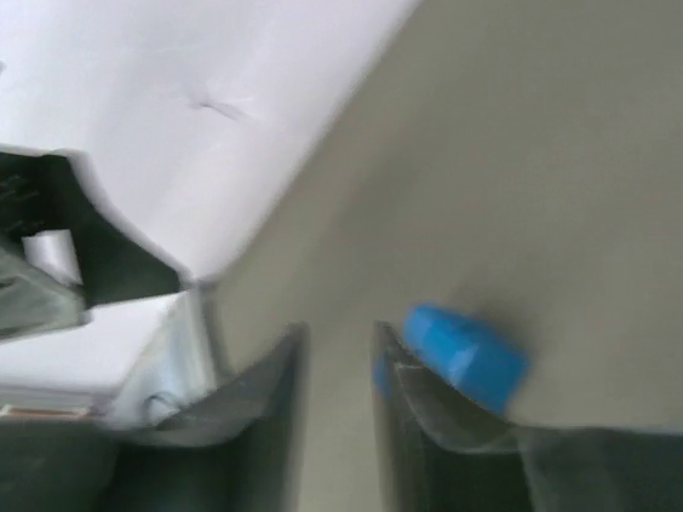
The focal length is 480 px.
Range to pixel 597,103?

30.3 centimetres

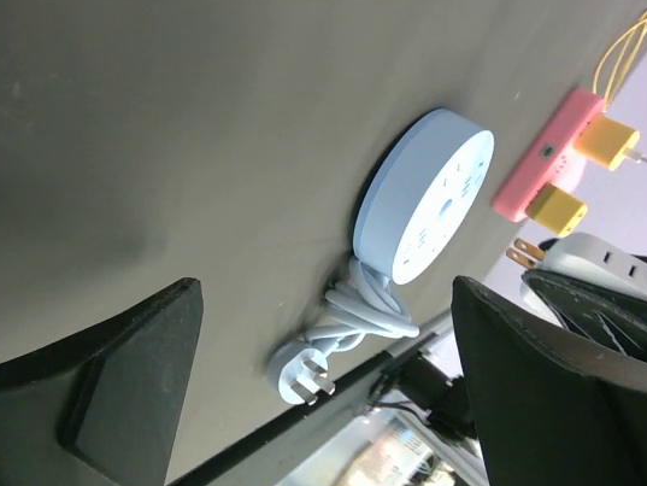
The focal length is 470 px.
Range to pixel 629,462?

6.2 centimetres

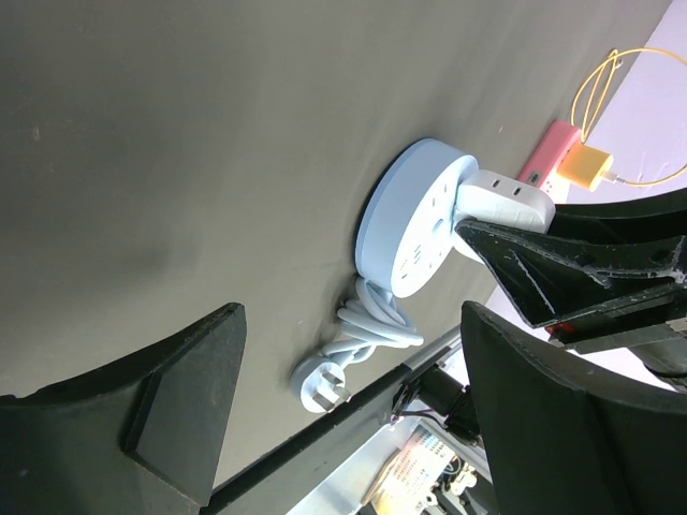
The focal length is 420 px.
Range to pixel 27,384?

13.2 centimetres

